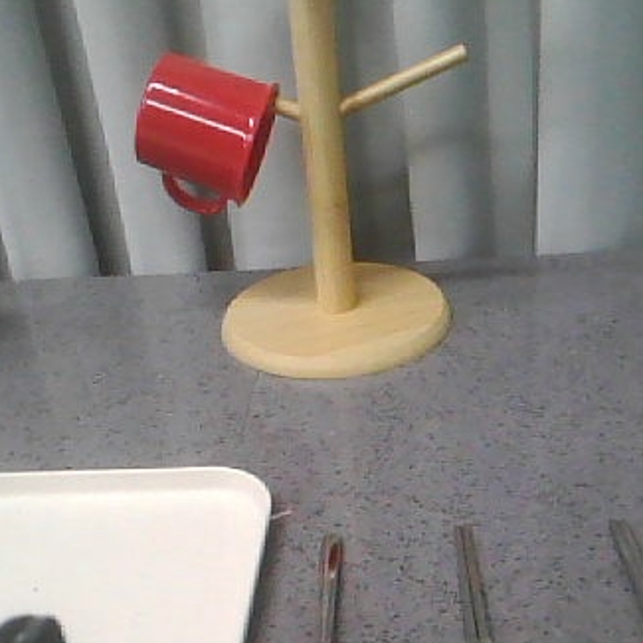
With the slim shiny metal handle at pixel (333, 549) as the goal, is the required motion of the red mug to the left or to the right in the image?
Right.
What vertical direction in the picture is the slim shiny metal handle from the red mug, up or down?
Down.
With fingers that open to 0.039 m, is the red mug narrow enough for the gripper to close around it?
No.
